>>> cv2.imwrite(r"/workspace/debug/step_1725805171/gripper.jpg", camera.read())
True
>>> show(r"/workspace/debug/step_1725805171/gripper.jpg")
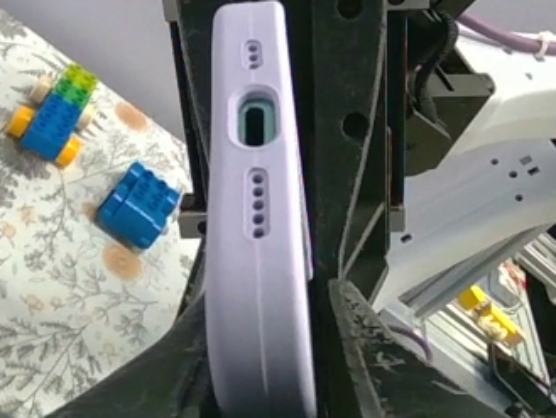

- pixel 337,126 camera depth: 8.0 inches
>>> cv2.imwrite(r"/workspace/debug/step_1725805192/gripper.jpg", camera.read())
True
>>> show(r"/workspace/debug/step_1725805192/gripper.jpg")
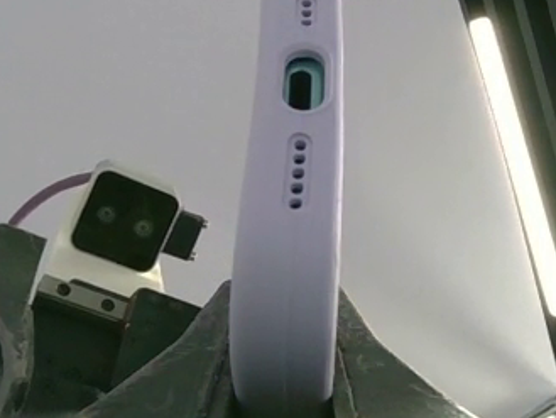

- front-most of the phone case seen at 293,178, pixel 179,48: The phone case seen at 293,178
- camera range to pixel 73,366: 12.2 inches
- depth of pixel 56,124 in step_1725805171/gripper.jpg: 24.8 inches
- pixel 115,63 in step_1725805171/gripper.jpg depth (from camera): 32.3 inches
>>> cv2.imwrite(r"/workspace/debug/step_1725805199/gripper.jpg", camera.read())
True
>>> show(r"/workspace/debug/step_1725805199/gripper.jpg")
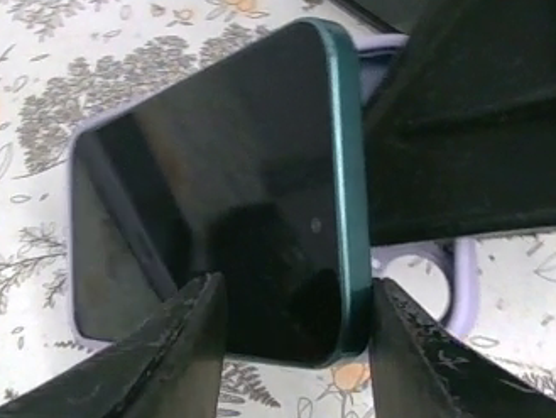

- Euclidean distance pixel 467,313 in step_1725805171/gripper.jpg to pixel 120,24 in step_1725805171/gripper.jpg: 23.5 inches
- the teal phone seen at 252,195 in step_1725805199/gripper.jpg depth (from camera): 6.3 inches
